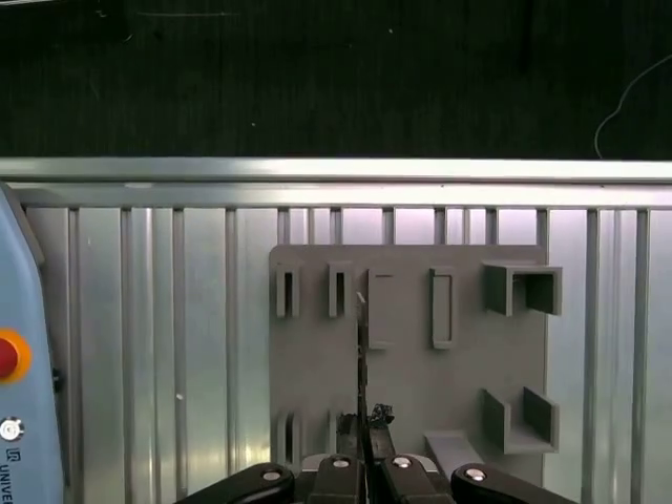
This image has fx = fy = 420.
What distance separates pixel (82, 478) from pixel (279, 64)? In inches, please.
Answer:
41.5
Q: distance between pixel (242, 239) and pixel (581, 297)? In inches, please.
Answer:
10.4
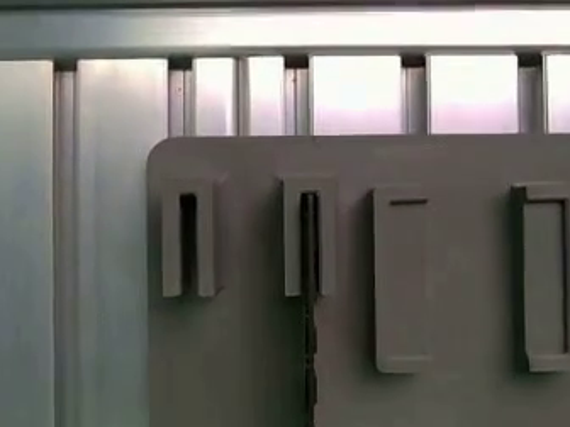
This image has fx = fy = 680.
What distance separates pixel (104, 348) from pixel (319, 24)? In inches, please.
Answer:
5.2
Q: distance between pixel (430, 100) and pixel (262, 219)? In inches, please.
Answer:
2.7
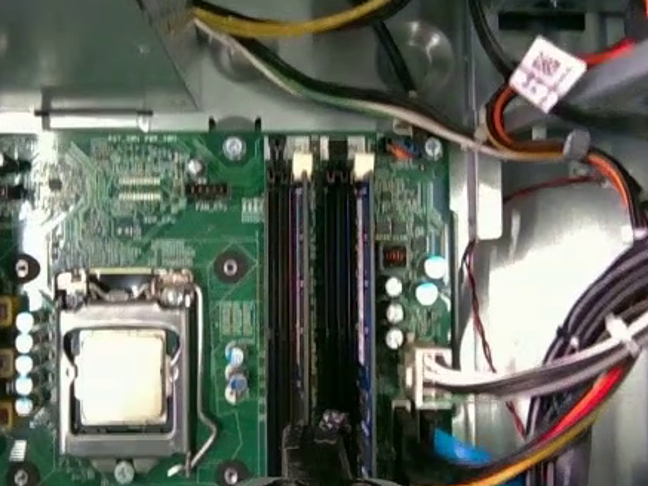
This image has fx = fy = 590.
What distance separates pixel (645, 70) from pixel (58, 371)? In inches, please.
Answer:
7.6
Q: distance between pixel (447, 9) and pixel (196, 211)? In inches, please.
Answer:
4.9
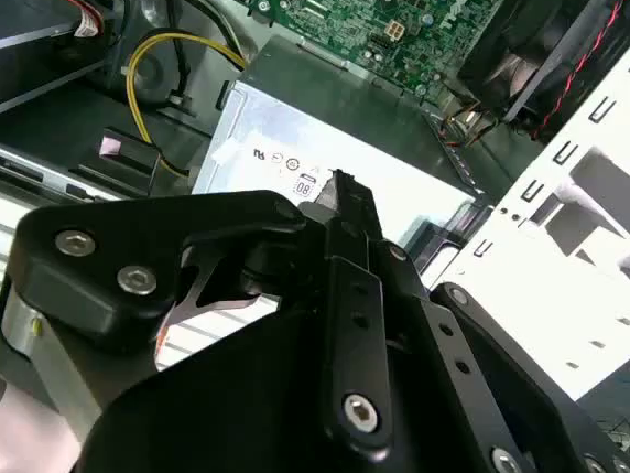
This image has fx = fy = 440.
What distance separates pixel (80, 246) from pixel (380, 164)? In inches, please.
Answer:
6.4
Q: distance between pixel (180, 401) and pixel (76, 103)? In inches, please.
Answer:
12.4
